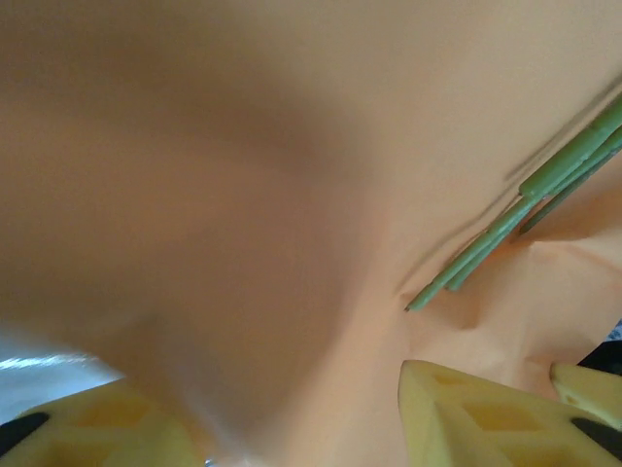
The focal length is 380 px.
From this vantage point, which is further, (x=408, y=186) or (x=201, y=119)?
(x=408, y=186)

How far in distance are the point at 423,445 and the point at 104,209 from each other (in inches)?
2.97

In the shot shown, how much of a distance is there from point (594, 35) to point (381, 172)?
2.64 inches

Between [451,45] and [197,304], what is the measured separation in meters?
0.081

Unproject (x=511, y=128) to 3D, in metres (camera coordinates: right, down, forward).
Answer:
(0.063, -0.033, 0.114)

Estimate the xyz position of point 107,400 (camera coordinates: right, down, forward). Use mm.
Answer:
(-37, 31, 72)

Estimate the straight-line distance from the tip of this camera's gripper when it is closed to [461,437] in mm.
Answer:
42

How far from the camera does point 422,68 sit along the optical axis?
7.7 cm

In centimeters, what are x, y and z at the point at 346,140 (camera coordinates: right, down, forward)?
(0.9, -2.1, 8.2)

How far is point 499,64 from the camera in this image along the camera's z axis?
0.089 meters

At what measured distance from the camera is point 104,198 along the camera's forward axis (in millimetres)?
62

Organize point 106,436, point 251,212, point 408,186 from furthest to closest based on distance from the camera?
point 408,186
point 251,212
point 106,436

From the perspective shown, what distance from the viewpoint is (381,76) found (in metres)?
0.073

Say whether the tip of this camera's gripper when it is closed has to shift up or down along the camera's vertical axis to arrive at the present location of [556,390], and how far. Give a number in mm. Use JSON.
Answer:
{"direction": "down", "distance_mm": 48}

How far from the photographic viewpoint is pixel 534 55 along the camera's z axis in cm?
9.3

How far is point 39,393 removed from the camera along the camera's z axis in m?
0.090

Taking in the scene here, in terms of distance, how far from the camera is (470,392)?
7.3 centimetres

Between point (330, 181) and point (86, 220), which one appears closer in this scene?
point (86, 220)

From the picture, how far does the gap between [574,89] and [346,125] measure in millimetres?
85

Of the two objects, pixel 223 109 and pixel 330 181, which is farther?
pixel 330 181

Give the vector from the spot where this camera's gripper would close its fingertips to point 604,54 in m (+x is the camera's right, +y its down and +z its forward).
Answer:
(0.085, -0.086, 0.015)

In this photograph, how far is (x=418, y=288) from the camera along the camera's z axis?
0.536 feet

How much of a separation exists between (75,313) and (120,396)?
1.9 centimetres

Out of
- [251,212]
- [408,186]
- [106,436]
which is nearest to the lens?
[106,436]

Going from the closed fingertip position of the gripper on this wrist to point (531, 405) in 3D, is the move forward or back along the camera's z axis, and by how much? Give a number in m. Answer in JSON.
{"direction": "back", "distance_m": 0.025}

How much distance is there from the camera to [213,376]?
3.85 inches

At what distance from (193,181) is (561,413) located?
0.250ft
